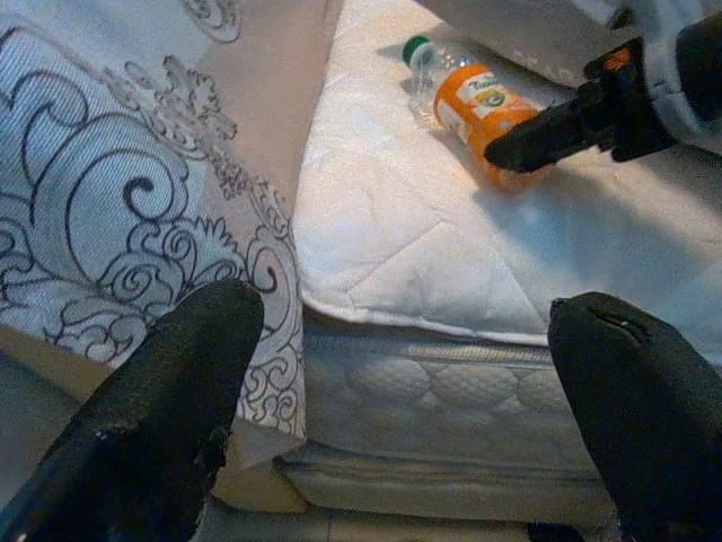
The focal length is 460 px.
**Question:** Depth to pixel (156,474), please.
**Answer:** ~6.1 cm

**Question:** How much is the distance from the bottle located at (474,106) to pixel (239,121)?
**Answer:** ~17.4 cm

**Question:** What distance separates the bottle located at (474,106) from the camera?
**Answer:** ~32.9 cm

**Question:** If I'm looking through this camera, how far away is pixel (239,121)?
**Answer:** ~34.4 cm

**Question:** how far apart pixel (394,164) and pixel (368,25)
**Answer:** ~24.3 cm

